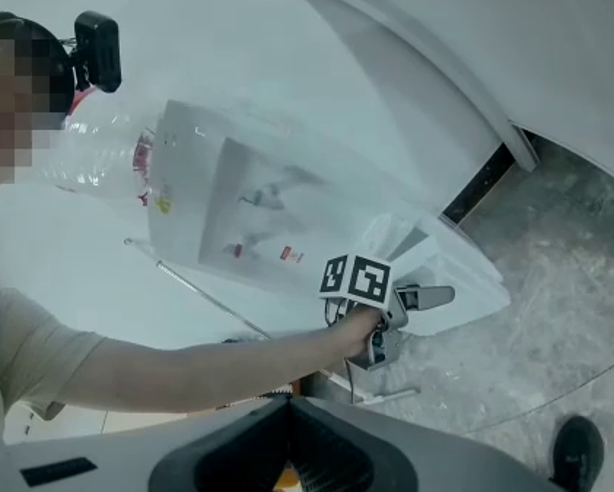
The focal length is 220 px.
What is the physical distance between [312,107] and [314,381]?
133.8cm

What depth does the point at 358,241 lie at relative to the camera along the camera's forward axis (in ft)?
1.467

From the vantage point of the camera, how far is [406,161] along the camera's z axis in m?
0.607

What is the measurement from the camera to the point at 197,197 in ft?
1.104

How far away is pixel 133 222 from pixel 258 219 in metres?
0.591

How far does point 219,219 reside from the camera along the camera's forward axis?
14.88 inches

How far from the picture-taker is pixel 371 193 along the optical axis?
1.218ft

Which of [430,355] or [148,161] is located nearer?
[148,161]

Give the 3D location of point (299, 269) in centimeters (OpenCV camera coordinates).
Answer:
(-1.6, 5.1, 48.4)

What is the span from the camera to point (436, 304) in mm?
297

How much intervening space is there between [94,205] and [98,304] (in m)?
0.725

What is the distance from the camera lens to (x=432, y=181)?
2.114ft

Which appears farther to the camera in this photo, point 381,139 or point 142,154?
point 381,139

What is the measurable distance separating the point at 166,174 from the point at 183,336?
118.9 cm

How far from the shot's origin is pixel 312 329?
3.706 ft

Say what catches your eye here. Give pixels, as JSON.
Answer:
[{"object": "clear bottle", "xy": [102, 149]}, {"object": "door", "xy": [467, 281]}]

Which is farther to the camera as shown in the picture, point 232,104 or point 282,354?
point 232,104

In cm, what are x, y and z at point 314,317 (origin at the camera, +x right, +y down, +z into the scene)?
(4.0, 35.5, 105.9)
